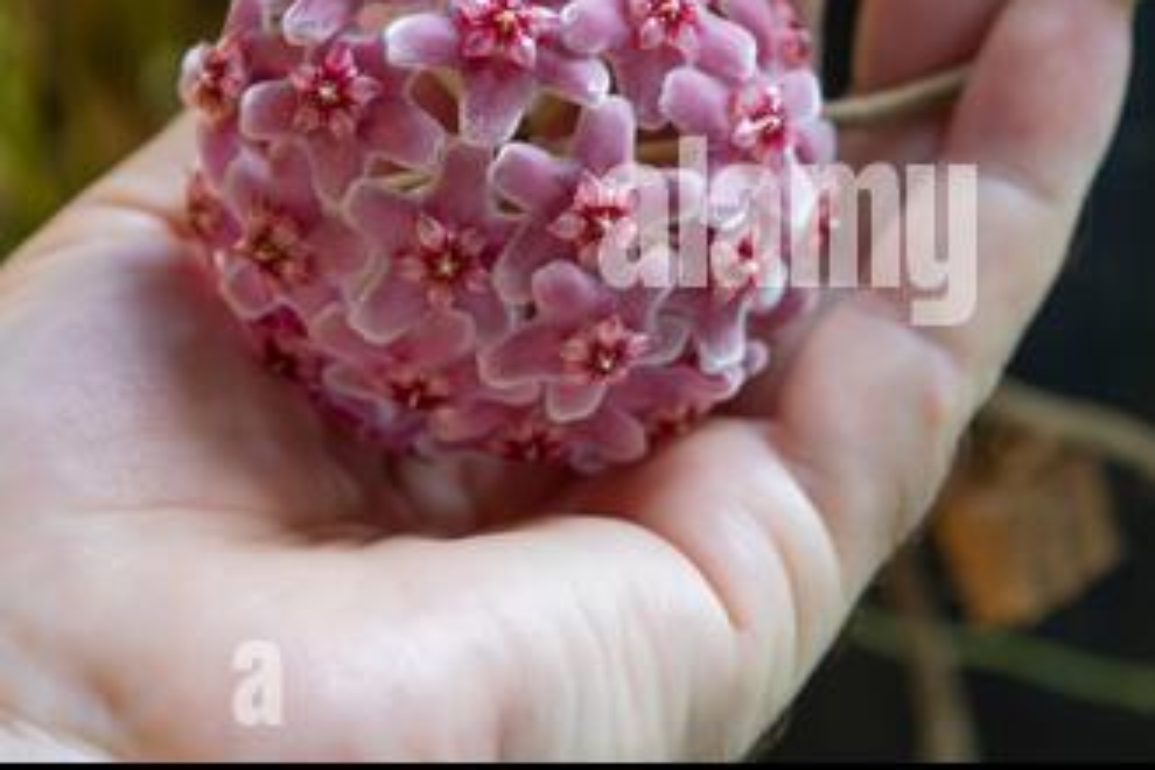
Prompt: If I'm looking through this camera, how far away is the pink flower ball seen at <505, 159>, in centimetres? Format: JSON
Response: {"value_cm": 35.8}

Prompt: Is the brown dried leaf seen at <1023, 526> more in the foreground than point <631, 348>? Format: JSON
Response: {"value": false}

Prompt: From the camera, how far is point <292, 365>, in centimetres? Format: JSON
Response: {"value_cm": 38.3}

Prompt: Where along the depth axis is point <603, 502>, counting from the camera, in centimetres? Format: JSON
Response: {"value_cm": 38.4}

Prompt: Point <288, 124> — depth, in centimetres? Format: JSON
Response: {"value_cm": 36.4}

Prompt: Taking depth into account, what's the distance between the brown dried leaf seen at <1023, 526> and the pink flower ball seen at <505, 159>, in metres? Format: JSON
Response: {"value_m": 0.169}

